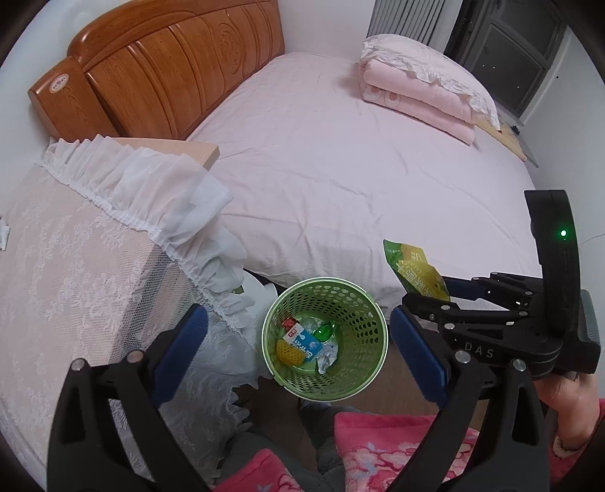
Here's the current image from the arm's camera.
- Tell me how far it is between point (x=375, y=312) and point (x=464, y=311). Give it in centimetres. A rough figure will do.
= 37
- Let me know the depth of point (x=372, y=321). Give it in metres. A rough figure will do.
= 0.49
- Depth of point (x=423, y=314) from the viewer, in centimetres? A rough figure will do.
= 16
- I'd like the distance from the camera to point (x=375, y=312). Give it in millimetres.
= 472
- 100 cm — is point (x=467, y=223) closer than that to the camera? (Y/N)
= Y.
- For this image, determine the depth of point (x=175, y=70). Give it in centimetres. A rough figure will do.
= 49
